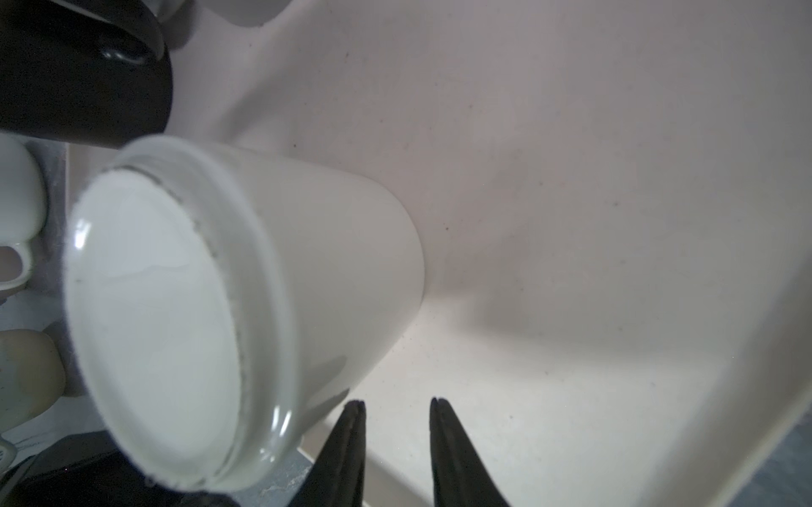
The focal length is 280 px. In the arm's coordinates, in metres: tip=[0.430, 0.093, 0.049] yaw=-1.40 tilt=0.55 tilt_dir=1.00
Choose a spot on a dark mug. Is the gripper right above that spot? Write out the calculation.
Dark mug: pixel (86, 71)
Going straight down, the gripper lands at: (425, 365)
Gap right in the picture ≈ -0.164 m
Gap up in the picture ≈ 0.129 m
Picture right, in the arm's axes = (cos(yaw), sin(yaw)) = (cos(-1.40), sin(-1.40)) = (0.170, -0.985)
Picture up, in the arm's axes = (-sin(yaw), cos(yaw)) = (0.985, 0.170)
Move = gap right × picture right + gap up × picture up = -0.164 × (0.170, -0.985) + 0.129 × (0.985, 0.170) = (0.099, 0.183) m
Target = tip + move = (0.430, 0.093) + (0.099, 0.183) = (0.529, 0.276) m
Distance to move = √(0.099² + 0.183²) = 0.208 m
Lined up (within 0.02 m)? 0.208 ≥ 0.02, so no
